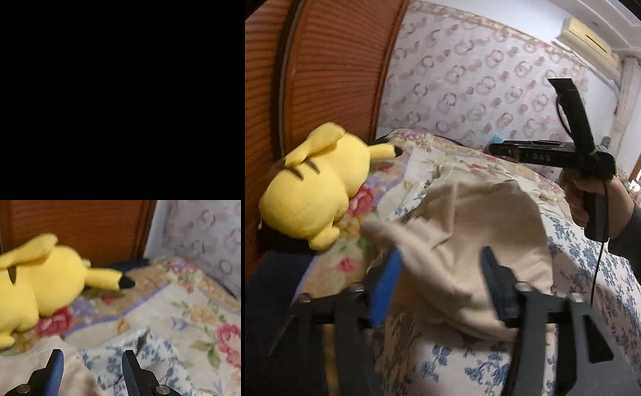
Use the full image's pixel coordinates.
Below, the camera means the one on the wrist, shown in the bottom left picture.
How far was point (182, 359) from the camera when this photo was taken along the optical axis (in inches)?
22.44

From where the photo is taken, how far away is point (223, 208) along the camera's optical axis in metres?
1.319

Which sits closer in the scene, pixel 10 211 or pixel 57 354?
pixel 57 354

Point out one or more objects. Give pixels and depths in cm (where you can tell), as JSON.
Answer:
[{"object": "garment", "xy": [2, 392]}, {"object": "rose-patterned quilt", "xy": [231, 348], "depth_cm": 66.6}]

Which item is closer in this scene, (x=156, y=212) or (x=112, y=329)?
(x=112, y=329)

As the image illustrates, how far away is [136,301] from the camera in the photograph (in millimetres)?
665

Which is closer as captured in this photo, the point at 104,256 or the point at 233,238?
the point at 104,256

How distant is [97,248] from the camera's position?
0.796m

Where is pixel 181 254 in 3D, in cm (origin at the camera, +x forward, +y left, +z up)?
(180.5, -64.0, 45.0)

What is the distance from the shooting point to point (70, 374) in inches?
6.06

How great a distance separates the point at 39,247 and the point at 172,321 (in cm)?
54.6

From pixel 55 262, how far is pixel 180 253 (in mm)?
1592

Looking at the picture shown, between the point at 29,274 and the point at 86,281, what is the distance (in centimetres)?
16.8

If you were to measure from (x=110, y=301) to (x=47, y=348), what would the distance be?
0.436 m

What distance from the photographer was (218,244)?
1.489 metres

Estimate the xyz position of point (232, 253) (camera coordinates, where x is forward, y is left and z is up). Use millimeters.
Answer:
(1419, -1042, 413)

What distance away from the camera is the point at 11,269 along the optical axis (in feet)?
1.440

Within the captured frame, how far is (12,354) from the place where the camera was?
416 mm
